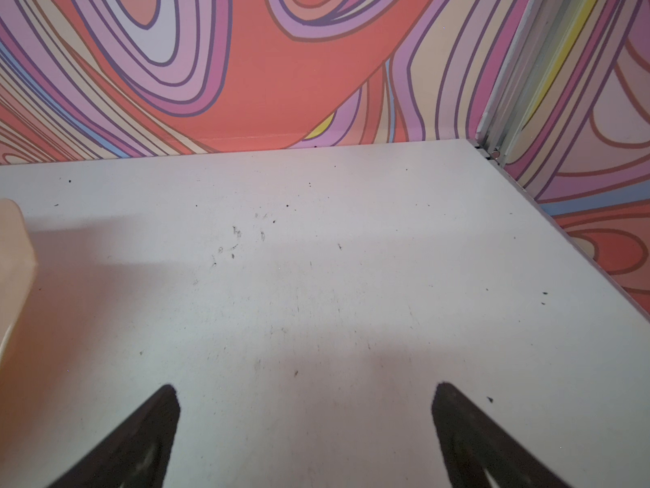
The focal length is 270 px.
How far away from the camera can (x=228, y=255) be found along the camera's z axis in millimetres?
245

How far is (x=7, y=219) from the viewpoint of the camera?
0.176 metres

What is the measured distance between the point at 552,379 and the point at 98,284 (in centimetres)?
33.8

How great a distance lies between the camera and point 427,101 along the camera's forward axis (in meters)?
0.399

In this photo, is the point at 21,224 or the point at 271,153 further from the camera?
the point at 271,153

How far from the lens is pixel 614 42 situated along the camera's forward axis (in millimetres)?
285

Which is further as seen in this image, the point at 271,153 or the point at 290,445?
the point at 271,153

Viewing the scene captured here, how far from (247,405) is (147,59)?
396 millimetres

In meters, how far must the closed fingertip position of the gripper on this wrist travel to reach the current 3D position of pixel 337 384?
0.088

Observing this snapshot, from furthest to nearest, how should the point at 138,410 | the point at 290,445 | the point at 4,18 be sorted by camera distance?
the point at 4,18
the point at 290,445
the point at 138,410

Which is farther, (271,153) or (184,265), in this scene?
(271,153)

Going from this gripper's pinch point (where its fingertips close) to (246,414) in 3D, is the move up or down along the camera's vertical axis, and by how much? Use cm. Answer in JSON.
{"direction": "down", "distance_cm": 4.5}

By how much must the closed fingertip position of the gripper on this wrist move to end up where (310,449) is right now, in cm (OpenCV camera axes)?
(0.1, 5.5, 5.6)

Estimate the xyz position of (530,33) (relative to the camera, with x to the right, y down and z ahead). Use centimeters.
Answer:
(24.4, -23.6, 34.8)

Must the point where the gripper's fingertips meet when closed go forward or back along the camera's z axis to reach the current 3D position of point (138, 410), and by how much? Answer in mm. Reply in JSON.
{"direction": "back", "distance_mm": 19}

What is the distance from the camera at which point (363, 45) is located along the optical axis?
1.142 feet

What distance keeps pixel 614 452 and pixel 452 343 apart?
85 mm

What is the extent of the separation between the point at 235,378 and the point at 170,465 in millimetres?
51

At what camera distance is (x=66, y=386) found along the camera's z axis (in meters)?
0.163

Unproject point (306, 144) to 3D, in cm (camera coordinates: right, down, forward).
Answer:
(-3.1, -14.3, 42.0)

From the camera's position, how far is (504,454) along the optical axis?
67mm

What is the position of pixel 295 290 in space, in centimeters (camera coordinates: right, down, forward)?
(-2.5, 3.5, 22.1)

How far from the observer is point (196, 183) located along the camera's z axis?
322mm

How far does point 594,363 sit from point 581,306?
0.044 meters

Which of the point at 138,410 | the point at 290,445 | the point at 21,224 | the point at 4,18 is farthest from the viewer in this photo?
the point at 4,18

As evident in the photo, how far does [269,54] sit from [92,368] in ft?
1.175

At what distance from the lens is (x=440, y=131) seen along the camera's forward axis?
1.408 feet
